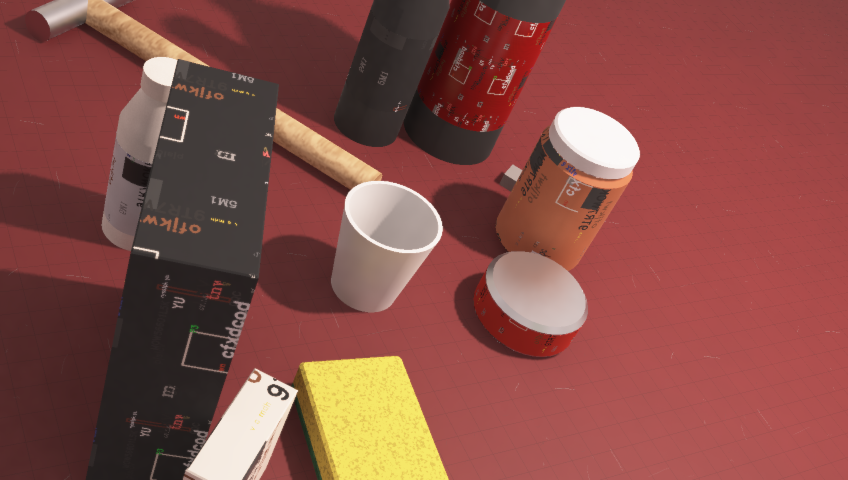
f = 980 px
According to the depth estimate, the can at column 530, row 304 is 0.734 m from the camera.
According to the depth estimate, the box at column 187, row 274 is 0.440 m from the camera.
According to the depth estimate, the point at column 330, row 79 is 0.918 m from the camera.
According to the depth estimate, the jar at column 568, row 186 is 0.756 m from the camera.
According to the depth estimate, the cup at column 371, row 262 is 0.677 m from the camera.
